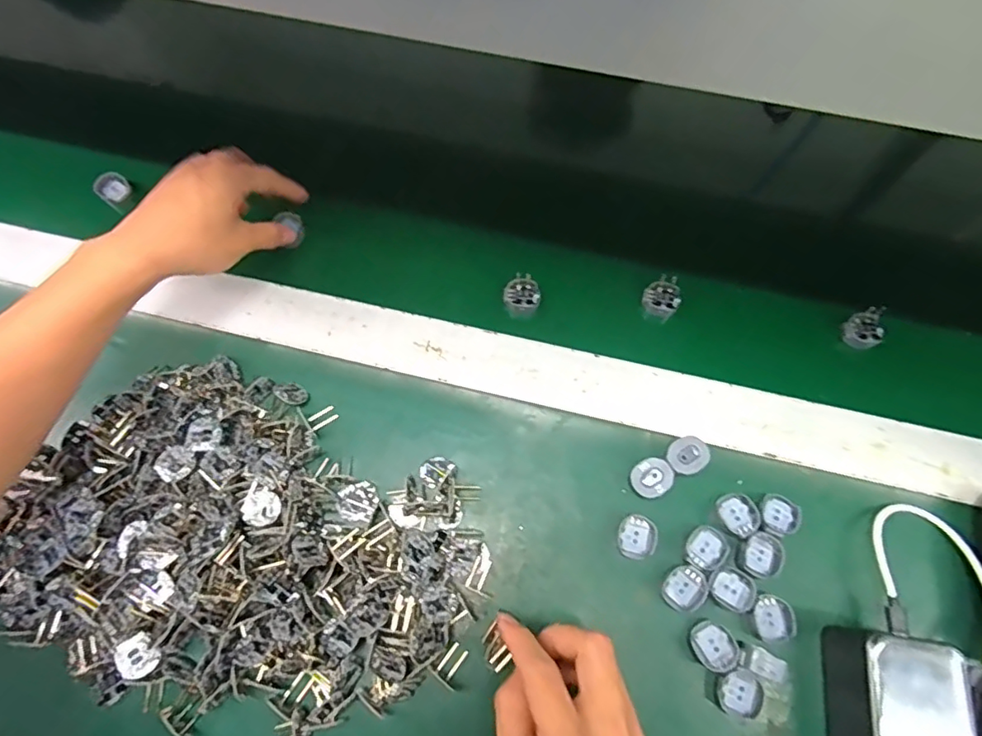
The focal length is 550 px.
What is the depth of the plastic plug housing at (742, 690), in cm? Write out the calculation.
Edges: (742, 668), (742, 717)
Real size ≈ 3.0 cm
Apparent size = 717 - 668 = 49 px
Depth = focal length × real size / apparent size = 550 × 3.0 / 49 = 33.7 cm
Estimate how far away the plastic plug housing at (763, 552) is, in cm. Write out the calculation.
Edges: (761, 531), (761, 578)
Real size ≈ 3.2 cm
Apparent size = 578 - 531 = 47 px
Depth = focal length × real size / apparent size = 550 × 3.2 / 47 = 37.4 cm
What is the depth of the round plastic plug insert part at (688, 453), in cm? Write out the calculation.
Edges: (665, 455), (710, 455)
Real size ≈ 3.2 cm
Apparent size = 710 - 665 = 45 px
Depth = focal length × real size / apparent size = 550 × 3.2 / 45 = 39.1 cm
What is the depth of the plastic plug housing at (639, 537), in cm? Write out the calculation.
Edges: (637, 514), (637, 559)
Real size ≈ 3.1 cm
Apparent size = 559 - 514 = 45 px
Depth = focal length × real size / apparent size = 550 × 3.1 / 45 = 37.9 cm
